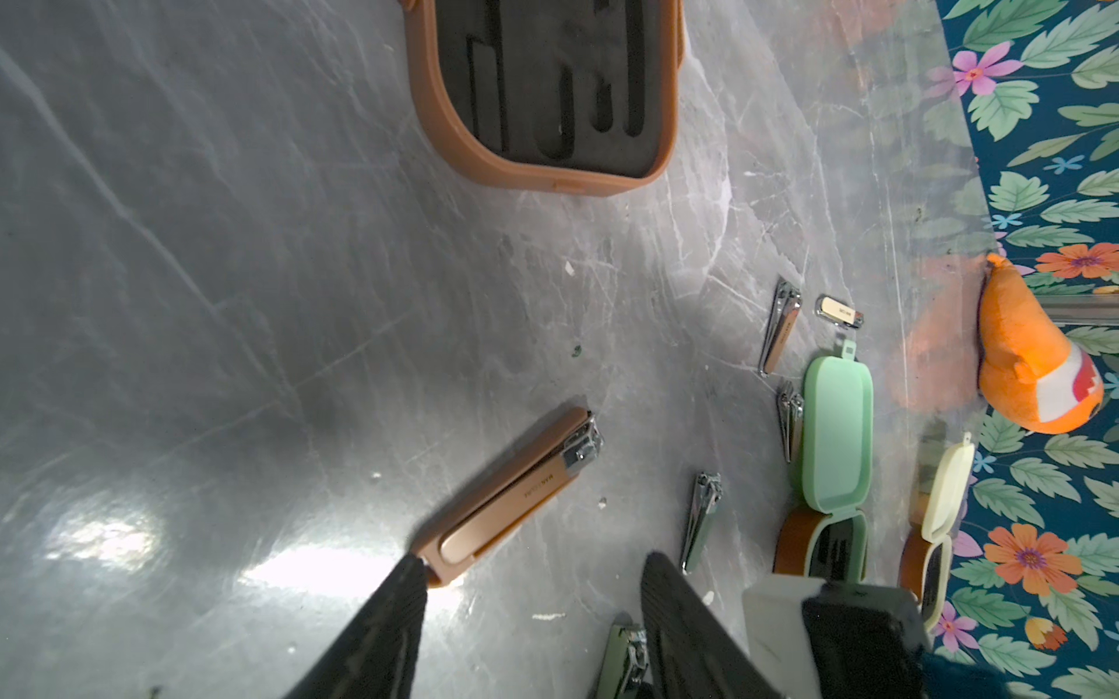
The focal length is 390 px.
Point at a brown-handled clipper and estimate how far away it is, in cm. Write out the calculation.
Location: (484, 518)
Endpoints: (491, 474), (525, 517)
Span in the image = √((525 - 491)² + (517 - 474)²) = 55 px
Physical span ≈ 2.0 cm
Depth = focal length × physical span / span in the image = 390 × 2.0 / 55 = 14.2 cm
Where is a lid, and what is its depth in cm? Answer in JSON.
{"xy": [837, 382], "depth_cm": 30.9}
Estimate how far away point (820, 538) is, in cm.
28.6
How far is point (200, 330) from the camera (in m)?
0.10
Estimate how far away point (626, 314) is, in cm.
18.3
